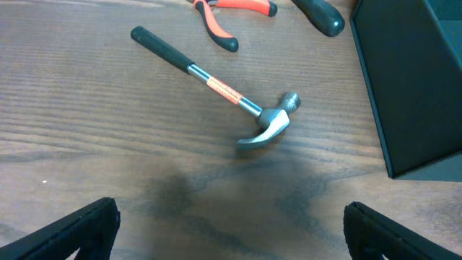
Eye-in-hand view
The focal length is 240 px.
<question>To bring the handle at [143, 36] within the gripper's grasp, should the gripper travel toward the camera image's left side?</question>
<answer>yes</answer>
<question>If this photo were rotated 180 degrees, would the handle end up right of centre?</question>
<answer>yes</answer>
